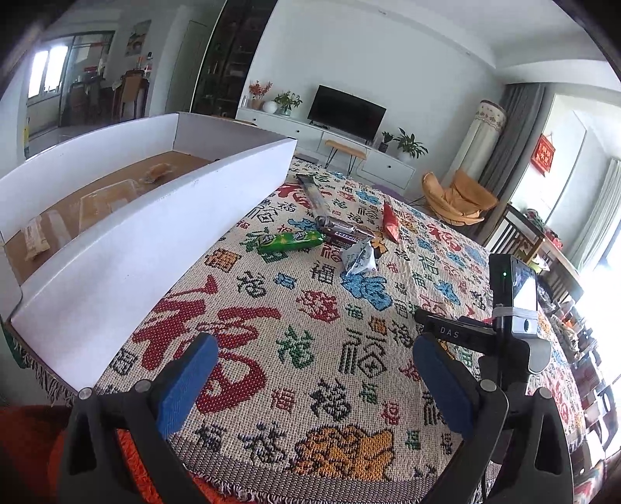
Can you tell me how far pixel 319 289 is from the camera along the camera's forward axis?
0.271m

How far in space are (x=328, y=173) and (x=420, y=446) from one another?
0.644 m

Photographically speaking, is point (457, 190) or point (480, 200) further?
point (457, 190)

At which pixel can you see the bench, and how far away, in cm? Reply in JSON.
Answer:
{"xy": [350, 150], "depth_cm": 241.8}

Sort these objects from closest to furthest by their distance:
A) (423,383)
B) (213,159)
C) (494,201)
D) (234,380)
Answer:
(234,380), (423,383), (213,159), (494,201)

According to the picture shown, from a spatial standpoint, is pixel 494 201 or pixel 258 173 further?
pixel 494 201

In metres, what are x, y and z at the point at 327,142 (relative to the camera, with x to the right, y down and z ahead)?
(0.149, -1.414, 2.451)

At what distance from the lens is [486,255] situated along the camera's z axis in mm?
641

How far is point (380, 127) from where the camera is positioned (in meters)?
2.481

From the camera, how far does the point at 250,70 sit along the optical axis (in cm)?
217.7

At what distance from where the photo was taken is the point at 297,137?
8.465 ft

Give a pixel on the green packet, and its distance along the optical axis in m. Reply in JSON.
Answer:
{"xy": [291, 241], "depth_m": 0.293}

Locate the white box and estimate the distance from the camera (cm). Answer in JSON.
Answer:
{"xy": [155, 233], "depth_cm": 14.6}

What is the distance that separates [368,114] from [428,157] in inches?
36.46

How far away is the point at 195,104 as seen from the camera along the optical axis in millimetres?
2495

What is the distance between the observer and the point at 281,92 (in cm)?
242.1

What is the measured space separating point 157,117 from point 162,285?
1.341 feet

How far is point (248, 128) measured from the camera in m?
0.402

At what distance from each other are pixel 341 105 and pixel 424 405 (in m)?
3.039

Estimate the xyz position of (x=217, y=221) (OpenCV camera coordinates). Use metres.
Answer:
(-0.109, -0.050, 0.251)
